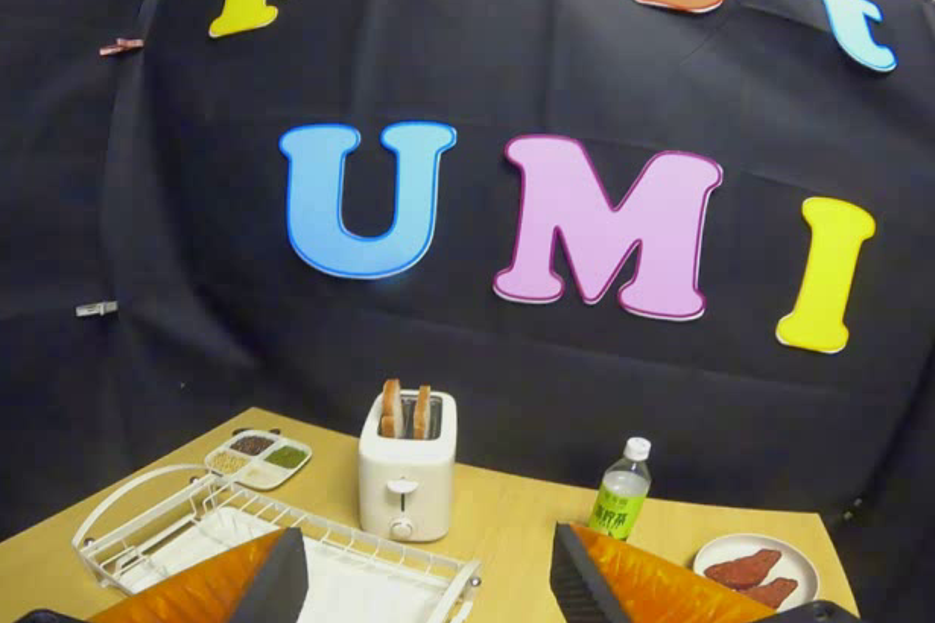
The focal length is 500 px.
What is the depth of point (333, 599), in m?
0.484
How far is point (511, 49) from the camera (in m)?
0.672
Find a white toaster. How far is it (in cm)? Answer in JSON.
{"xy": [400, 462], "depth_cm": 57.0}
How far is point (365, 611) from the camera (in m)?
0.470
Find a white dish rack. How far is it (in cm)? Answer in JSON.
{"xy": [386, 607], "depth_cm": 48.0}
